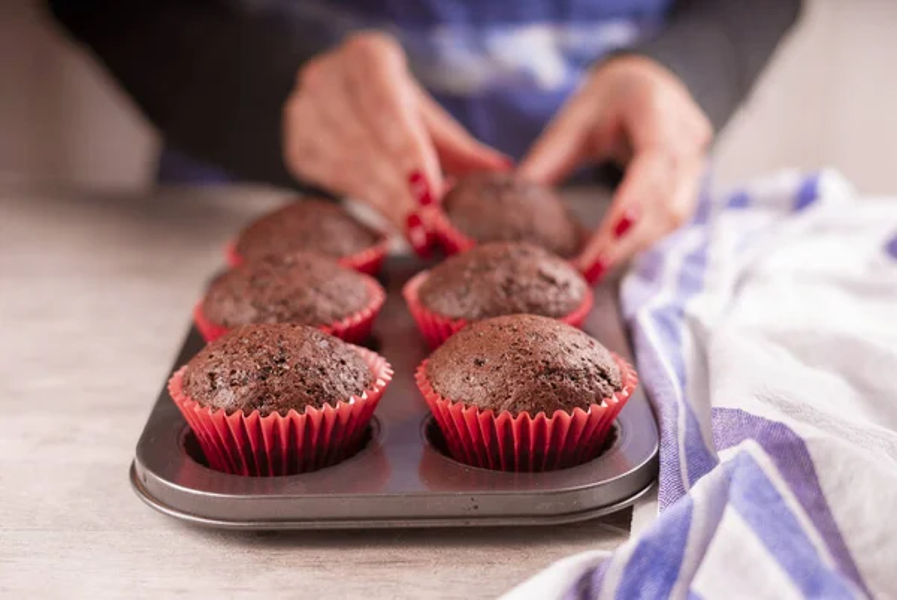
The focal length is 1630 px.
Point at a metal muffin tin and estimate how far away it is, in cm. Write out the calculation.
Location: (399, 460)
Endpoints: (130, 478), (655, 442)
Size in pixels = √((655 − 130)² + (478 − 442)²) = 526 px
Real size ≈ 17.7 cm
Depth = focal length × real size ÷ size in pixels = 1630 × 17.7 ÷ 526 = 54.8 cm
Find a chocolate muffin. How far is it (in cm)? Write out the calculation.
Location: (523, 367)
Endpoints: (426, 364), (619, 371)
Size in pixels = √((619 − 426)² + (371 − 364)²) = 193 px
Real size ≈ 6.8 cm
Depth = focal length × real size ÷ size in pixels = 1630 × 6.8 ÷ 193 = 57.4 cm
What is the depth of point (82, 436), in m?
0.61
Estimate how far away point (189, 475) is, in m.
0.55
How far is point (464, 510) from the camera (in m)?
0.54
